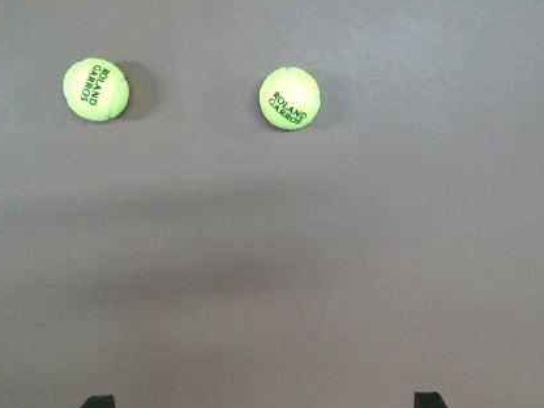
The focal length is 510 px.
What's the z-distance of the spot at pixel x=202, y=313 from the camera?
around 65.8 cm

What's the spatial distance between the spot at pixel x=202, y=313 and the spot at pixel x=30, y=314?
around 22.8 cm

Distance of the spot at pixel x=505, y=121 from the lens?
around 58.8 cm

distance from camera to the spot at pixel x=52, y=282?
around 66.3 cm

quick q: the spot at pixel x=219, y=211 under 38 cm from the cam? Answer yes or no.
no

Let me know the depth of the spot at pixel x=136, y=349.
around 67.4 cm

